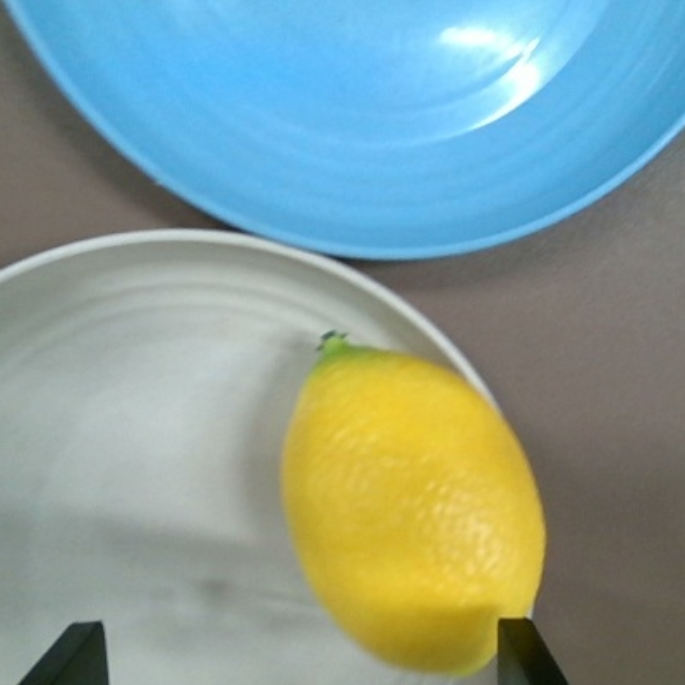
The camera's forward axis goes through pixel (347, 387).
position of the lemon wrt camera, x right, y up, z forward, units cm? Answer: (1.4, -2.4, 15.5)
